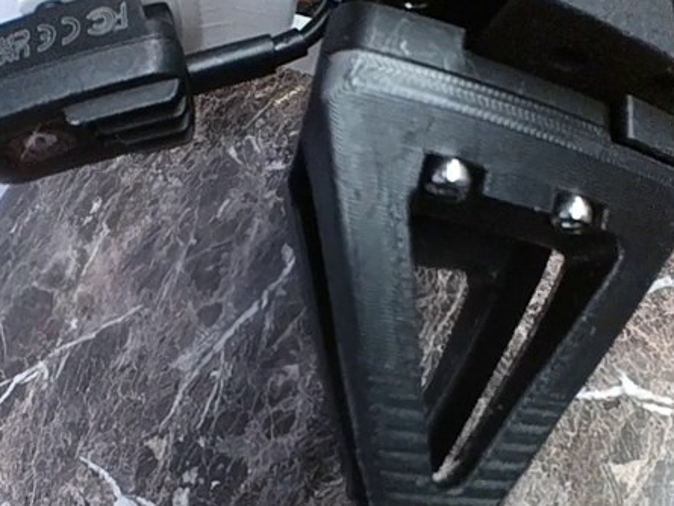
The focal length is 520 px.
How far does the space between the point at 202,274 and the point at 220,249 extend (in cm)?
2.1

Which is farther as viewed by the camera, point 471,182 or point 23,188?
point 23,188

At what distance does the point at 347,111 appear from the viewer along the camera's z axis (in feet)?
0.206

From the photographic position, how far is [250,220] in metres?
0.335

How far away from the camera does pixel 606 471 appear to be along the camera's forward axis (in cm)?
19.6

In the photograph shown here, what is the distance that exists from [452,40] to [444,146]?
1.5 centimetres

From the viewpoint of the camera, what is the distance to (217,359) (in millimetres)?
287

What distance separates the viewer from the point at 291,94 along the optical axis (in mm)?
393

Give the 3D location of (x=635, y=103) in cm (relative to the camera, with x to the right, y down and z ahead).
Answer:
(4.6, -2.4, 6.9)

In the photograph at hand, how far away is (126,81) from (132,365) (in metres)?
0.260

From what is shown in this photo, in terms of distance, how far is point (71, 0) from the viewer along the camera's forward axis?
2.97 inches

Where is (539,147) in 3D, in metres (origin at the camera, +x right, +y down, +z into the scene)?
(0.028, -0.015, 0.067)

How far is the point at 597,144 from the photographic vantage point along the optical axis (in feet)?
0.225

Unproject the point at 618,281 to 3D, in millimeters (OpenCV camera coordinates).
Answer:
(44, 4, 74)

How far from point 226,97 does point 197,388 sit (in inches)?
9.79

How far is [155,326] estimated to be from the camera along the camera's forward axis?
314mm

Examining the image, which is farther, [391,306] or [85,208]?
[85,208]

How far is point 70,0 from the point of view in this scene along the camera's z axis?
0.247 ft

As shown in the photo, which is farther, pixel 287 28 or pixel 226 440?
pixel 226 440

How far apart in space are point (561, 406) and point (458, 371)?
3.1 centimetres

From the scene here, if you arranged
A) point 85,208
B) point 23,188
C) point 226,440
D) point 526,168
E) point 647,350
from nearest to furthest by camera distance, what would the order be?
point 526,168 → point 647,350 → point 226,440 → point 85,208 → point 23,188

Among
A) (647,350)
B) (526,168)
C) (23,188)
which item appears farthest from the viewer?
(23,188)

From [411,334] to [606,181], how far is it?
0.037 meters
